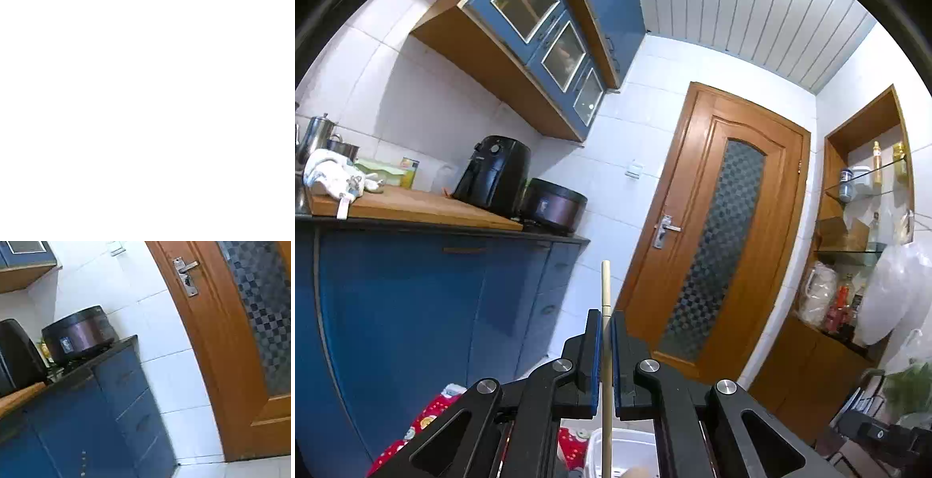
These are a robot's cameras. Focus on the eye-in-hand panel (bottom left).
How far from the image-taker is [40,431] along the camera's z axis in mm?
781

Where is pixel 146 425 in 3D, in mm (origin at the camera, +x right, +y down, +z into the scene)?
(10, 322, 1353)

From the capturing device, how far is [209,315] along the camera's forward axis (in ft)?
4.08

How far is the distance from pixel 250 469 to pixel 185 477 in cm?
37.6

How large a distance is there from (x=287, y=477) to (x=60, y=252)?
5.292 ft

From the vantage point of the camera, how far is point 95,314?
123.5 cm

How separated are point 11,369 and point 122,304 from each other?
675 millimetres

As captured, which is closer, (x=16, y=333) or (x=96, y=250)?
(x=16, y=333)

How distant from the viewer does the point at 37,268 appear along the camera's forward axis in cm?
133.7

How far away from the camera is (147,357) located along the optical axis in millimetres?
1448

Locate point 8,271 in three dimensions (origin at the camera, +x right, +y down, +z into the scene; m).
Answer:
(-0.595, -0.438, 1.139)

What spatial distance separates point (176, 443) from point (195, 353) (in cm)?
54.9

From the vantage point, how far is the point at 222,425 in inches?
53.85

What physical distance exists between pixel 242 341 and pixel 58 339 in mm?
827

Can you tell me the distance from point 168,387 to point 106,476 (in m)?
0.61

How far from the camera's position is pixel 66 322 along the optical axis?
118.8 centimetres

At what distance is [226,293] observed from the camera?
1.18 metres

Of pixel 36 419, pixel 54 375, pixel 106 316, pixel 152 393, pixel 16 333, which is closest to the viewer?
pixel 36 419

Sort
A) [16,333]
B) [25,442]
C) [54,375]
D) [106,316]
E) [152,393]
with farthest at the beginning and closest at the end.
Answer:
[152,393], [106,316], [16,333], [54,375], [25,442]

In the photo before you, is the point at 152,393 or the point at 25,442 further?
the point at 152,393

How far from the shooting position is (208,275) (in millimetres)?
1187

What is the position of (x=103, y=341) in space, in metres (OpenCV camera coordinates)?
(-0.186, -0.080, 1.244)

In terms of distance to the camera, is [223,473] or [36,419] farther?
[223,473]
